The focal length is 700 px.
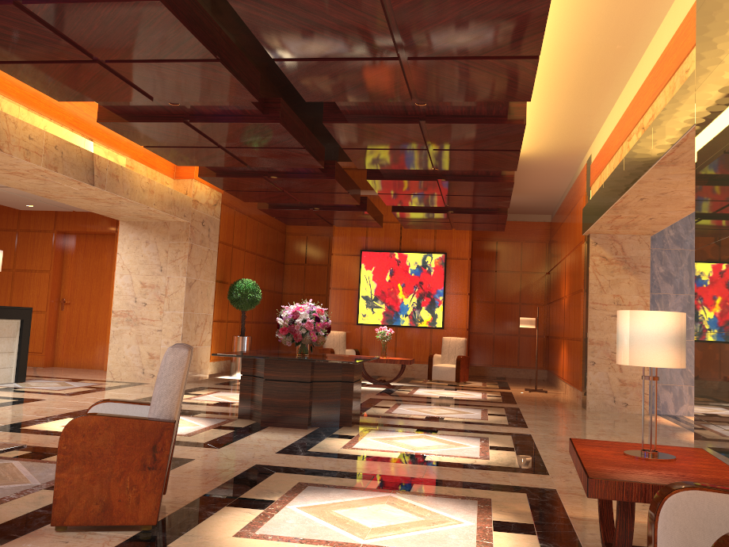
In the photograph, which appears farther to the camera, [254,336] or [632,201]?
[254,336]

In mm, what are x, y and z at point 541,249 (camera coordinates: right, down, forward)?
(4517, -618, 17817)

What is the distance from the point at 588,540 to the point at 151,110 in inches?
245

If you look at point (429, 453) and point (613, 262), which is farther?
point (613, 262)

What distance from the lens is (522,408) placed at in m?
10.6

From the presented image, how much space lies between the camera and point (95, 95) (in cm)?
704

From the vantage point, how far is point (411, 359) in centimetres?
1322

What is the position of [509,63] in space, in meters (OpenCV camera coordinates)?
(1.17, -1.69, 5.59)

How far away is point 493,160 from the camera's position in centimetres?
882

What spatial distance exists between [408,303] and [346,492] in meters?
11.3

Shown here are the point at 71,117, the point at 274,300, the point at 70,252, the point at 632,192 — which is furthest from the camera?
the point at 274,300

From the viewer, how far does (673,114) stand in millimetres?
5756

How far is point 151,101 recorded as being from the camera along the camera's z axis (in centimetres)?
746

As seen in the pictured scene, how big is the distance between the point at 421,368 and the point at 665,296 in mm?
6381

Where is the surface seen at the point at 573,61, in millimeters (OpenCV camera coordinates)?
(2337, -2373, 7761)

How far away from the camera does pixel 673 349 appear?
346 cm

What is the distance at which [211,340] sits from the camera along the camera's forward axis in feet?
43.5

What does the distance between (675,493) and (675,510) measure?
2.4 inches

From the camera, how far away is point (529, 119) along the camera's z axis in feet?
32.7

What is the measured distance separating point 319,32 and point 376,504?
11.0ft

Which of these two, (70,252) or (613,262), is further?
(70,252)

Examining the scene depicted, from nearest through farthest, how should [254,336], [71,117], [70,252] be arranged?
[71,117], [70,252], [254,336]

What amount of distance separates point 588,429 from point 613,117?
405 centimetres
